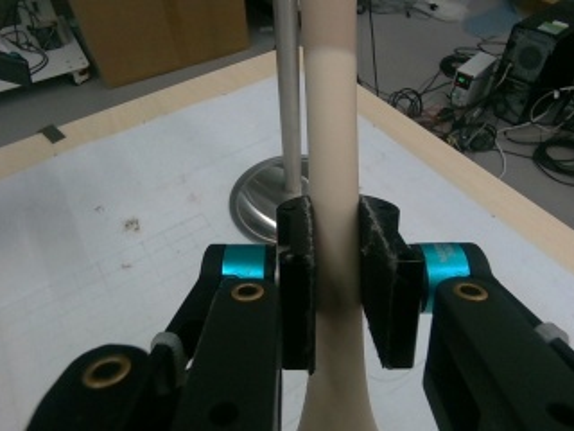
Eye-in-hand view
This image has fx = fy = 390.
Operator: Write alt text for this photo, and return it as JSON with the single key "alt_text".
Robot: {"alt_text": "A black robotic gripper with blue bands holds a pale beige rod above a white-covered table, with a metal stand behind it and cables on the floor."}
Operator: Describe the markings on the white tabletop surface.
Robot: Faint grid lines and small brownish smudges
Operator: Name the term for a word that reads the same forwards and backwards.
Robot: Palindrome
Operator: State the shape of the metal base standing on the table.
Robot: Round, like a disc
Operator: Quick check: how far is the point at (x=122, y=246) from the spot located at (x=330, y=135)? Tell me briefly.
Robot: Around 36.9 centimetres, point to point.
